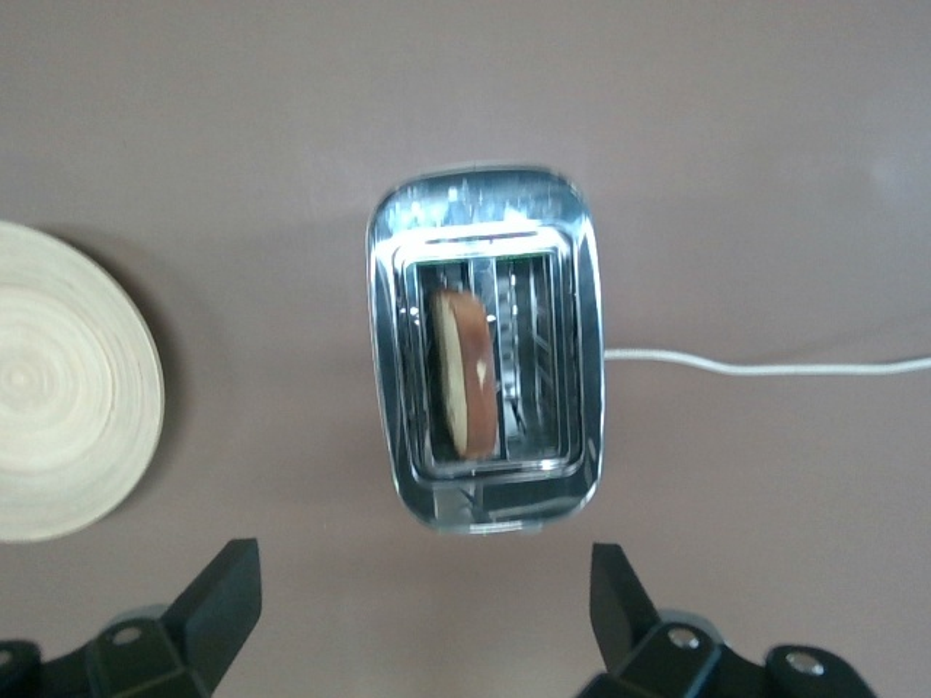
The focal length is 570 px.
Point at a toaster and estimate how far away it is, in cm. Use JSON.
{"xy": [480, 218], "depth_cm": 36.1}
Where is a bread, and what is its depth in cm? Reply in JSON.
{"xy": [469, 371], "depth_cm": 32.2}
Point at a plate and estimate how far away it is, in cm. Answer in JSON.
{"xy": [58, 384], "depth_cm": 55.0}
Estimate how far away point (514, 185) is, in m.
0.359
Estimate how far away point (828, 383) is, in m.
0.578
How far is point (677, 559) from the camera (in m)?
0.605
